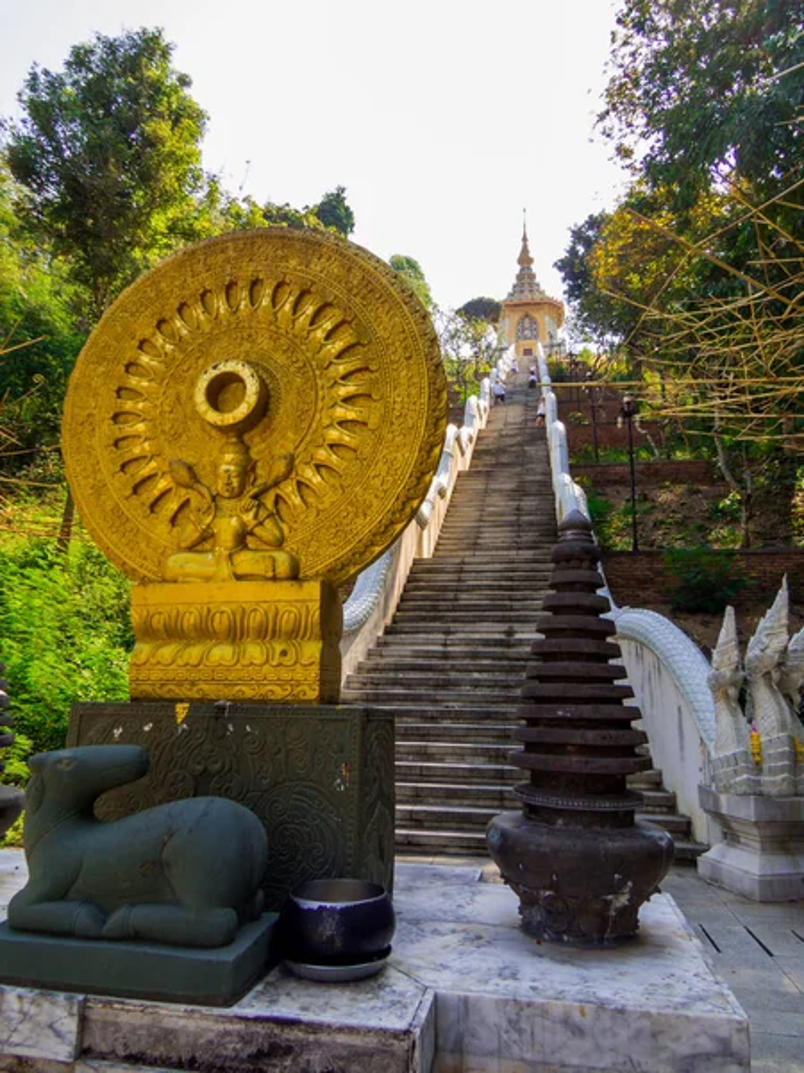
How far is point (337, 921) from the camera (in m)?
2.67
